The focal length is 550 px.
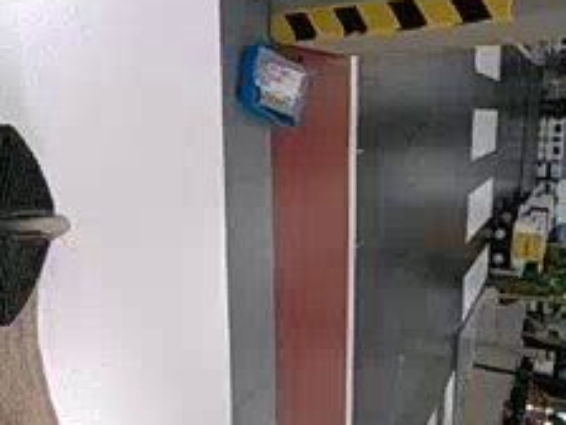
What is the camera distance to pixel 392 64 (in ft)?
11.360

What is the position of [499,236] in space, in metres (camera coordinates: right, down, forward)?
(3.206, 0.363, 8.485)

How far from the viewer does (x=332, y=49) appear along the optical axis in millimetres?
2437

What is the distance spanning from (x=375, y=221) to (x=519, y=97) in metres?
7.838

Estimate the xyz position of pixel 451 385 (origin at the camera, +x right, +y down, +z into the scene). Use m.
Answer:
(1.855, 1.930, 6.221)

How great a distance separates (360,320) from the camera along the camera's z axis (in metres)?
3.248

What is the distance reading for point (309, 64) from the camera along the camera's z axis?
236.8 centimetres

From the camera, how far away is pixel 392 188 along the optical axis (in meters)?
3.662

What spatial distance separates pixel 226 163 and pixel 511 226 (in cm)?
767.8

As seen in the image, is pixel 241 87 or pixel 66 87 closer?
pixel 66 87

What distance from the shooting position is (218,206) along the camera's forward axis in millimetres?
361

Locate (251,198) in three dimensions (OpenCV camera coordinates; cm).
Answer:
(-11.8, -5.0, 198.7)

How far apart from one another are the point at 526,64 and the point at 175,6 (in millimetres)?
11596

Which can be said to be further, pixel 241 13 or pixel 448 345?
pixel 448 345

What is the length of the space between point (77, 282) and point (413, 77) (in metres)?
3.877

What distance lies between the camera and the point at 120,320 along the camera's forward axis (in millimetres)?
288

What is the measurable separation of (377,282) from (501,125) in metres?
5.780

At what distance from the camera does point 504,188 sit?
9.204 meters

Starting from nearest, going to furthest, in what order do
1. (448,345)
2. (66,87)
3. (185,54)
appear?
(66,87) → (185,54) → (448,345)

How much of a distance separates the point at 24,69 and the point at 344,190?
8.770 feet

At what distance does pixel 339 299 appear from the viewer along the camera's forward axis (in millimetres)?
2898

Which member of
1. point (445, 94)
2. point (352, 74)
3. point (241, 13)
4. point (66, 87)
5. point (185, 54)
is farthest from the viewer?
point (445, 94)

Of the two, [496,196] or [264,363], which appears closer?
[264,363]
